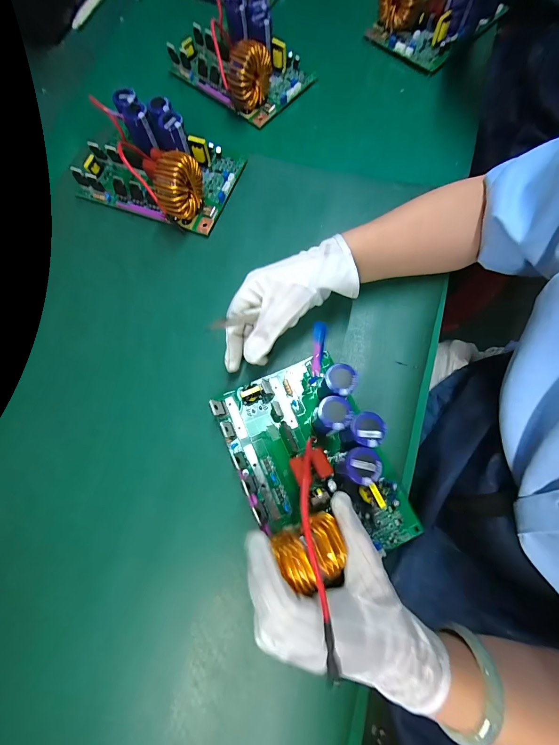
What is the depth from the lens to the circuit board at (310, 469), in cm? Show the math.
Edge pixels: (213, 399), (339, 676)
Real span across the line of sight ≈ 27.1 cm
Span in the image = √((339 - 213)² + (676 - 399)²) = 304 px
Focal length ≈ 290 px
Depth = focal length × real span / span in the image = 290 × 27.1 / 304 = 25.9 cm
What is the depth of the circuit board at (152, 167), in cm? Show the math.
Edge pixels: (88, 142), (234, 187)
Real span across the line of sight ≈ 19.1 cm
Span in the image = √((234 - 88)² + (187 - 142)²) = 153 px
Depth = focal length × real span / span in the image = 290 × 19.1 / 153 = 36.2 cm
